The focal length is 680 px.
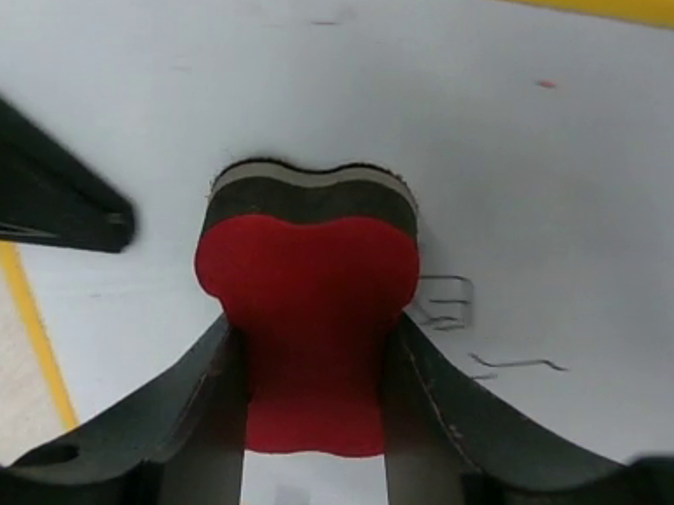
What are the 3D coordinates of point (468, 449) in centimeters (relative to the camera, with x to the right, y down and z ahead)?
(1.5, 2.2, 7.7)

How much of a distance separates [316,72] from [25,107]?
0.184 ft

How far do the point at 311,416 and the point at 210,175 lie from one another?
5.4 centimetres

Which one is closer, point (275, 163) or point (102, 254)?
point (275, 163)

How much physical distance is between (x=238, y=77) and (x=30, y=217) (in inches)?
2.22

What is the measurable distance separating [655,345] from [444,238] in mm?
49

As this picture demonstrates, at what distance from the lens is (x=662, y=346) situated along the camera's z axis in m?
0.14

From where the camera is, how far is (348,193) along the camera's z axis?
11.6 centimetres

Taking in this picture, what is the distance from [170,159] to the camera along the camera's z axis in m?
0.13

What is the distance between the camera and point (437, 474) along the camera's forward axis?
8.0 cm

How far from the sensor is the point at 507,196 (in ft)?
0.39

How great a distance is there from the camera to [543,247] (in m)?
0.13

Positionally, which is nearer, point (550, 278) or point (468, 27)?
point (468, 27)

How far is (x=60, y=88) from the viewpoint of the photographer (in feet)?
0.39

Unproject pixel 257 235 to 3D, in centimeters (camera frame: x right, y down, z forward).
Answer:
(-1.3, -0.3, 11.4)

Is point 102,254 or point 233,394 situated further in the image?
point 102,254

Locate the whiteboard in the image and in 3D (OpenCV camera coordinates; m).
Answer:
[631,154], at (0.047, -0.016, 0.110)

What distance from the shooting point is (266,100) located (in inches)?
4.54
